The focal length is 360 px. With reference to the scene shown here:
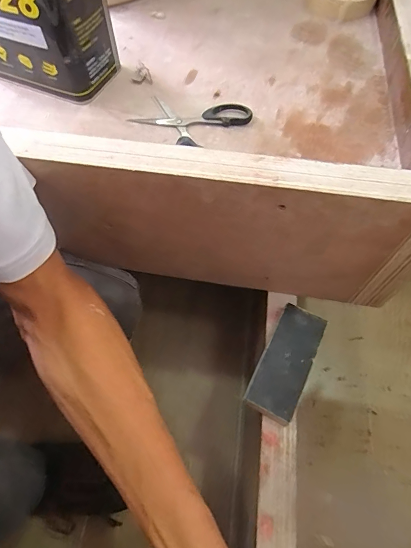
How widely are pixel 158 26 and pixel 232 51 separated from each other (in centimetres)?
12.0

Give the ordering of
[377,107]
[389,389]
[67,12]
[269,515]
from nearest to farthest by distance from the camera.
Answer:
1. [67,12]
2. [269,515]
3. [377,107]
4. [389,389]

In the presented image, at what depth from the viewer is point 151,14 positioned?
493 mm

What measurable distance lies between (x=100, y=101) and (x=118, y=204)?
0.144 metres

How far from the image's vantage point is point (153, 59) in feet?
1.474

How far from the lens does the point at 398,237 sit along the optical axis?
0.337m

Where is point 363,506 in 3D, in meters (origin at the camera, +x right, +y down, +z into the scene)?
(0.224, 0.328, 0.554)

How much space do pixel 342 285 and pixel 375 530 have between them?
36.8cm

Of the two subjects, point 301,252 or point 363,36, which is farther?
point 363,36

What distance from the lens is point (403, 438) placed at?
1.939 ft

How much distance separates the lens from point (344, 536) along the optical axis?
0.531 metres

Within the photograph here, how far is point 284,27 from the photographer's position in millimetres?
477

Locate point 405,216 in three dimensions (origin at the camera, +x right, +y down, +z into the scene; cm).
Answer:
(16.8, -5.0, 31.0)

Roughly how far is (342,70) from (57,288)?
1.380ft

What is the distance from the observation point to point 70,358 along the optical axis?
28.3 centimetres

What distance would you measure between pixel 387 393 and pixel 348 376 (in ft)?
0.207

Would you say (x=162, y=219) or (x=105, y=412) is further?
(x=162, y=219)

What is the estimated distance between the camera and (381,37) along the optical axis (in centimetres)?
46.3

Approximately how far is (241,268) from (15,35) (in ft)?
1.138

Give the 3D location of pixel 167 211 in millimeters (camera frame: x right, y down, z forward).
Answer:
(-38, -63, 353)

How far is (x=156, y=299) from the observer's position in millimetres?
719

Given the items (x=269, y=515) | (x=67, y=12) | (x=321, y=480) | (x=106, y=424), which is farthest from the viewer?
(x=321, y=480)

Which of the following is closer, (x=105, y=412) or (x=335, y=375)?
(x=105, y=412)
